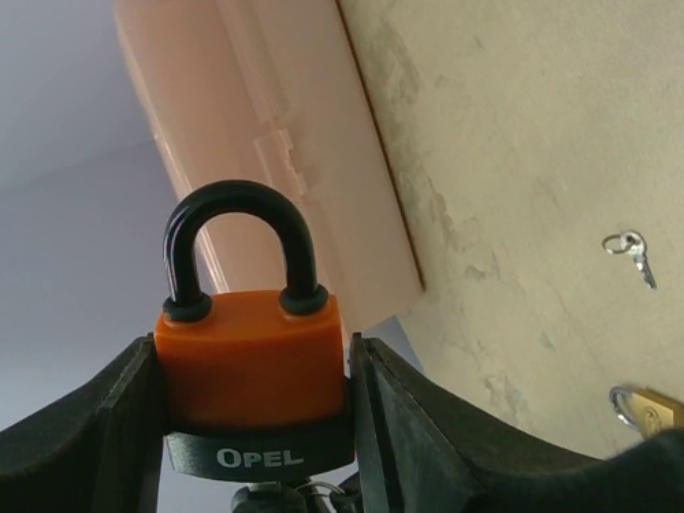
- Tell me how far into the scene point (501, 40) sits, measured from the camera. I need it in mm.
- The camera is 388 millimetres from point (501, 40).
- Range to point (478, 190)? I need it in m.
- About 0.491 metres.
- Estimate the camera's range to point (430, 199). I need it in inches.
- I'd say 22.9 inches.
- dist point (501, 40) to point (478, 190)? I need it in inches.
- About 5.3 inches, straight-line.
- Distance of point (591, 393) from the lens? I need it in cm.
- 46.0 centimetres, roughly.
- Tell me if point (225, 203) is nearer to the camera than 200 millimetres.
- yep
